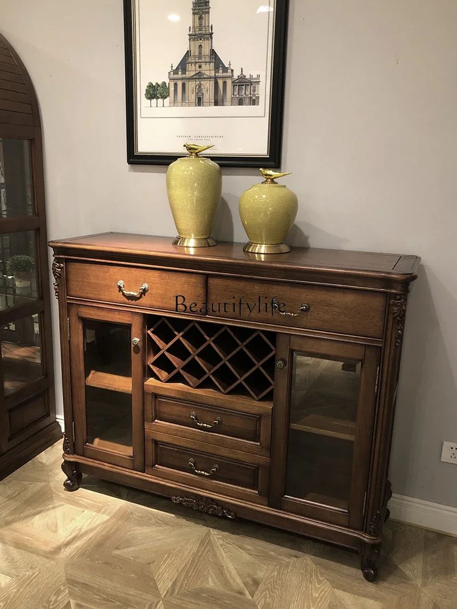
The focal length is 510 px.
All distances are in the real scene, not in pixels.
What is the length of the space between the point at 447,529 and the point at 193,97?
2021 millimetres

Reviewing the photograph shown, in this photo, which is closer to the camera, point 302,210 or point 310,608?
point 310,608

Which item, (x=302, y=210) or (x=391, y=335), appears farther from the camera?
(x=302, y=210)

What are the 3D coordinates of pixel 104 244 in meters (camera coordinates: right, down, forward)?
(-0.47, -0.23, 1.93)

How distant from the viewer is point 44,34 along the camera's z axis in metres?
2.29

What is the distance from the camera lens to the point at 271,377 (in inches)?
72.2

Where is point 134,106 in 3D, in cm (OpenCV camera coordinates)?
(-40, -84, 218)

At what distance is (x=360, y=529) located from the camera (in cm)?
177

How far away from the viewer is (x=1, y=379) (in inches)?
89.9

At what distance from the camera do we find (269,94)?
6.49ft

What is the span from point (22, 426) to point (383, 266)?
6.00 ft

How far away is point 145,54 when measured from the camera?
2.12 m

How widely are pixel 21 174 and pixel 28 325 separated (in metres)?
0.70

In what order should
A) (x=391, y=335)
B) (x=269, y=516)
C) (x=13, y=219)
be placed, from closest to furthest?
1. (x=391, y=335)
2. (x=269, y=516)
3. (x=13, y=219)

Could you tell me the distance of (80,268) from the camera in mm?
1969

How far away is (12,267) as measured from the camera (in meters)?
2.32

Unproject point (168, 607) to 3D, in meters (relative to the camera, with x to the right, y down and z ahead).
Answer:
(-0.19, 0.98, 1.65)

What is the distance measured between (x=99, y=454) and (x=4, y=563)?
50cm

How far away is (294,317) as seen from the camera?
66.9 inches

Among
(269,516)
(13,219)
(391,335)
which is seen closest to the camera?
(391,335)

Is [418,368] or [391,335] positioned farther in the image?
[418,368]

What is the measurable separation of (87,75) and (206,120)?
0.62 meters

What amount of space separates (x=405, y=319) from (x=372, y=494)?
26.3 inches
